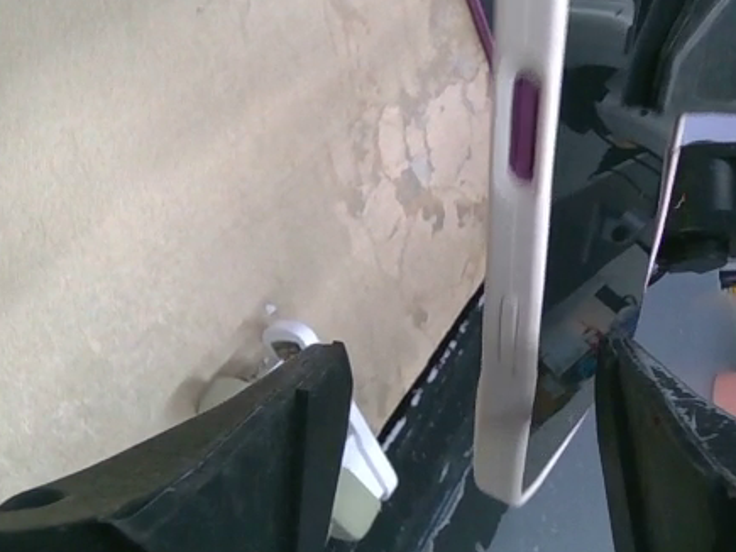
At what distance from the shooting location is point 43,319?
28.7 centimetres

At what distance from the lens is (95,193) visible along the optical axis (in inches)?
11.88

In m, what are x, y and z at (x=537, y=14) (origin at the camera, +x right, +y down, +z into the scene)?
(0.023, -0.036, 0.096)

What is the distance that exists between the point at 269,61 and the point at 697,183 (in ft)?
0.965

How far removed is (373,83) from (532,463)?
306mm

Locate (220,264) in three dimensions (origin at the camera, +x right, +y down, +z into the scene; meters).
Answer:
(-0.063, -0.005, 0.340)

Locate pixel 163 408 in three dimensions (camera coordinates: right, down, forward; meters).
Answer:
(-0.080, 0.053, 0.317)

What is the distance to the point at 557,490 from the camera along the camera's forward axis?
520 mm

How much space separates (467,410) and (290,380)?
0.346m

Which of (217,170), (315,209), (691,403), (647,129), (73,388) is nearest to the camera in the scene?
(691,403)

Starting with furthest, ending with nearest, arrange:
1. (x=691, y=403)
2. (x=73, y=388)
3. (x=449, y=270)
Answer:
(x=449, y=270) → (x=73, y=388) → (x=691, y=403)

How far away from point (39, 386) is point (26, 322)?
0.023 meters

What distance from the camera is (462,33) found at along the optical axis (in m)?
0.484

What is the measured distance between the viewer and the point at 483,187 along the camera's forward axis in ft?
1.604

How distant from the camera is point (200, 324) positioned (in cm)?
33.1

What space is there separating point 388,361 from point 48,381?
0.177 m

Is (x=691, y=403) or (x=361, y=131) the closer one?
(x=691, y=403)

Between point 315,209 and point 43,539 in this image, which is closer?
point 43,539

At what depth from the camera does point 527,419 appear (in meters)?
0.143

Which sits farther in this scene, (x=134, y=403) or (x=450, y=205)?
(x=450, y=205)

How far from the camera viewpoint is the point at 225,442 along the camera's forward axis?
99 mm

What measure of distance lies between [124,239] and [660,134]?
224 mm

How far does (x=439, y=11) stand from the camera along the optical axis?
0.467 meters
